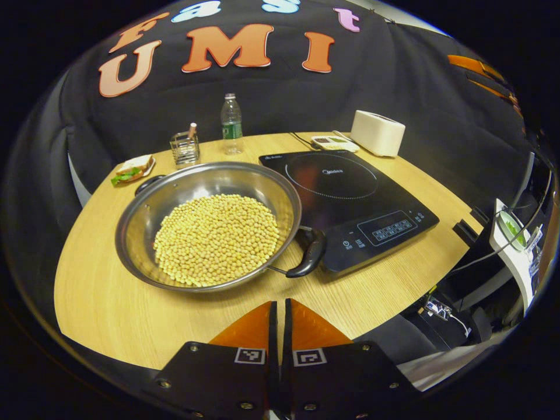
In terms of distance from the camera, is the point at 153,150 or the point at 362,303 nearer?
the point at 362,303

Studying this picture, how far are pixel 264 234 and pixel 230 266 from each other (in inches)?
2.87

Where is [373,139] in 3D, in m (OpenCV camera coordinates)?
(0.326, -0.281, 0.553)

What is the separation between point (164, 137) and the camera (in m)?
0.640

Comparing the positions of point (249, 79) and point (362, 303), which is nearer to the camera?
point (362, 303)

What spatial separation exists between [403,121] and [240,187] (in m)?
1.043

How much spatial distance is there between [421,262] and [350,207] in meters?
0.173

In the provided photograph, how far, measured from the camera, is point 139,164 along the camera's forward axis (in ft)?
1.382

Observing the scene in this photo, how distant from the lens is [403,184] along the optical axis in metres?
0.438

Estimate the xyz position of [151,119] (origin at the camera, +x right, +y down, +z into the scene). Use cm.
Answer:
(-53.5, -43.2, 55.6)

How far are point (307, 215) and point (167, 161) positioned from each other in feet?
1.725

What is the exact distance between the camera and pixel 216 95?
0.592 metres

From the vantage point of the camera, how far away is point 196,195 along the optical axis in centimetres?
32.9

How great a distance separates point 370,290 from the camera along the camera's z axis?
21.3 cm

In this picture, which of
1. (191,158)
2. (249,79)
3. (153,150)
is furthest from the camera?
(153,150)

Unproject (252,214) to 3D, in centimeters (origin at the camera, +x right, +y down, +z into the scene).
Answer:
(-4.5, 0.8, 29.9)

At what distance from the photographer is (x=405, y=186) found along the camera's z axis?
42.6 centimetres

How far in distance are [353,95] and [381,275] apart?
0.952m

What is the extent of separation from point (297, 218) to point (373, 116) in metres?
0.584

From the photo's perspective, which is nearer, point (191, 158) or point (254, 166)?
point (254, 166)

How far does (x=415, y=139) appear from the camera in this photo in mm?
789

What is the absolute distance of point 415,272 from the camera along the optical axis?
0.228 meters

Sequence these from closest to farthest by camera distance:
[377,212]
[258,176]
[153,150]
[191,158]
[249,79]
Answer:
[377,212] < [258,176] < [191,158] < [249,79] < [153,150]
